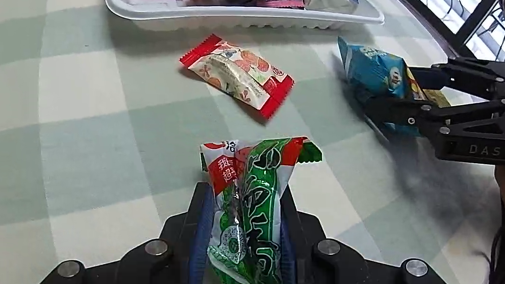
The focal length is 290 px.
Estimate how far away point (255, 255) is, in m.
0.09
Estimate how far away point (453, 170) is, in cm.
21.4
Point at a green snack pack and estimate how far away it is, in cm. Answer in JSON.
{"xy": [251, 217], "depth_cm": 9.8}
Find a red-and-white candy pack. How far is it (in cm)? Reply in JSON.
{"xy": [235, 75], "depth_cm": 18.3}
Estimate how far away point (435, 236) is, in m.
0.17
